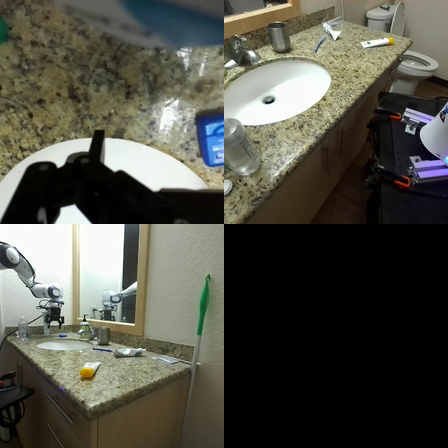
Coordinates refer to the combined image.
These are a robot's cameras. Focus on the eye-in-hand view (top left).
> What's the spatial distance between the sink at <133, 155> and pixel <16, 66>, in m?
approx 0.15 metres
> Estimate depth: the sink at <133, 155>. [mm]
It's 241 millimetres away.
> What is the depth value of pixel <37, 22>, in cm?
The depth is 21 centimetres.
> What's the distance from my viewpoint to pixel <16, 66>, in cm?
It's roughly 23 centimetres from the lens.
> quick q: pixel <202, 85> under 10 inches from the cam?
yep
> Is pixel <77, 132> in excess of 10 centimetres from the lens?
yep
